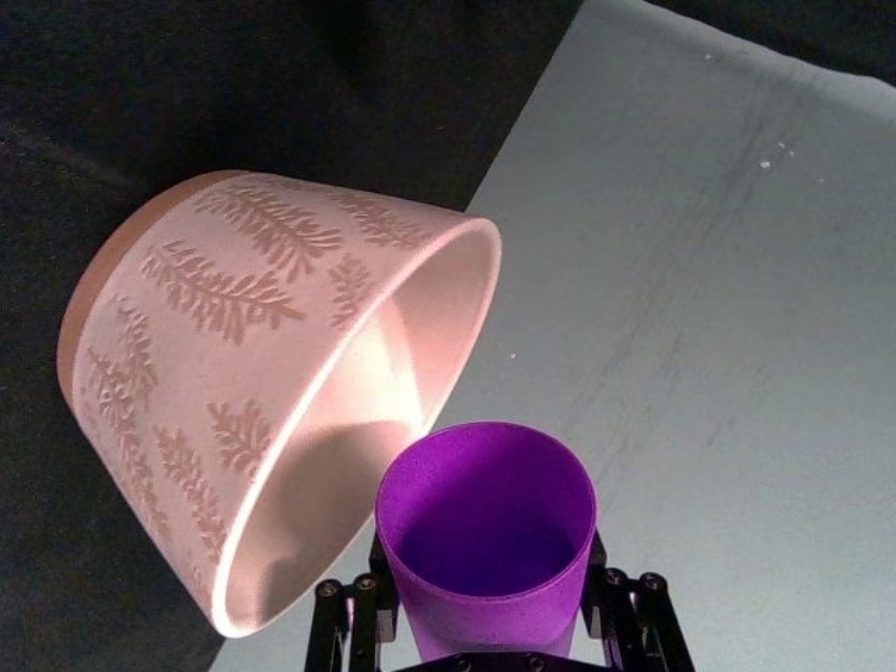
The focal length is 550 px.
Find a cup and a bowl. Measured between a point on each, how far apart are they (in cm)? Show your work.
Cup: at (487, 524), depth ≈ 16.0 cm
Bowl: at (212, 364), depth ≈ 11.0 cm
Difference across the image ≈ 7.7 cm
Depth difference = 16.0 − 11.0 = 5.0 cm
Total distance = √(difference across the image² + depth difference²) = √(7.7² + 5.0²) = 9.2 cm
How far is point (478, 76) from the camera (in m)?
0.279
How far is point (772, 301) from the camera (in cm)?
59.5
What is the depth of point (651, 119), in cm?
63.5
